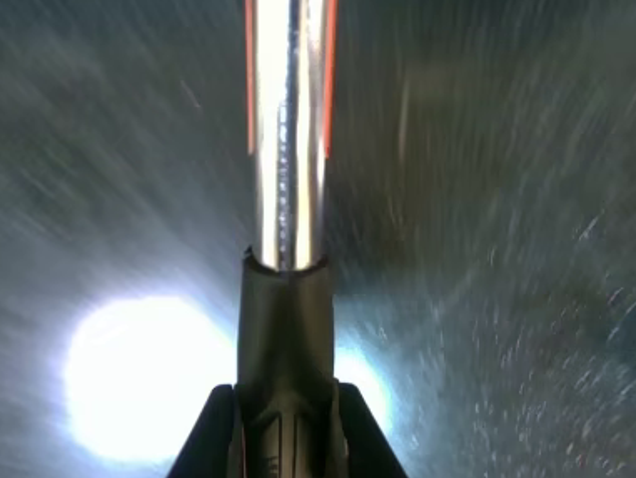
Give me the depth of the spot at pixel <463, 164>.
19.9 cm.
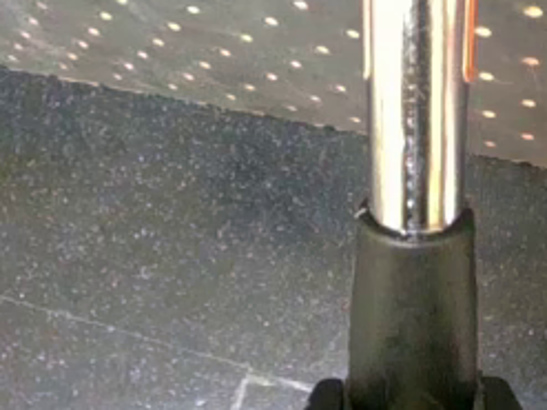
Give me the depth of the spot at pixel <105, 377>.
29.6 cm.
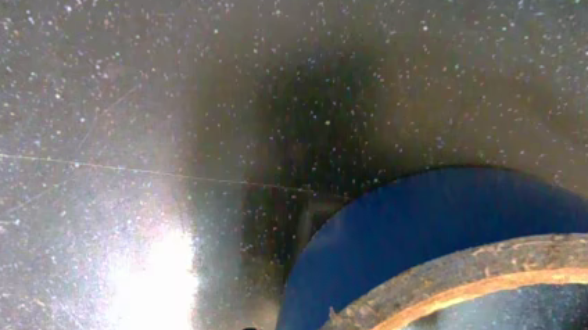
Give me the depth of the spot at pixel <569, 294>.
11.0 cm.
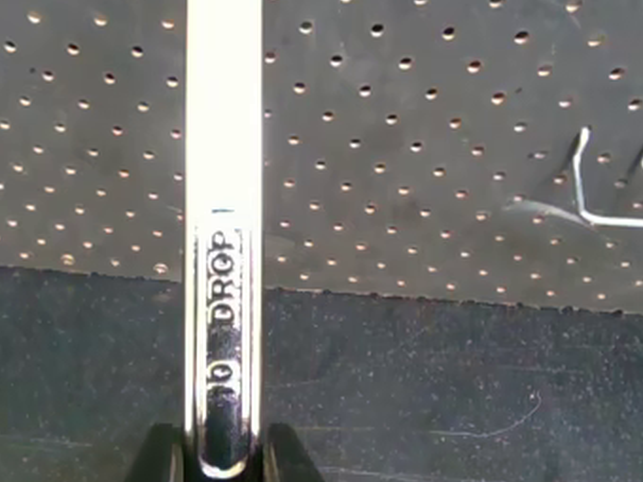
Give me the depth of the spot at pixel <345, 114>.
26.1 cm.
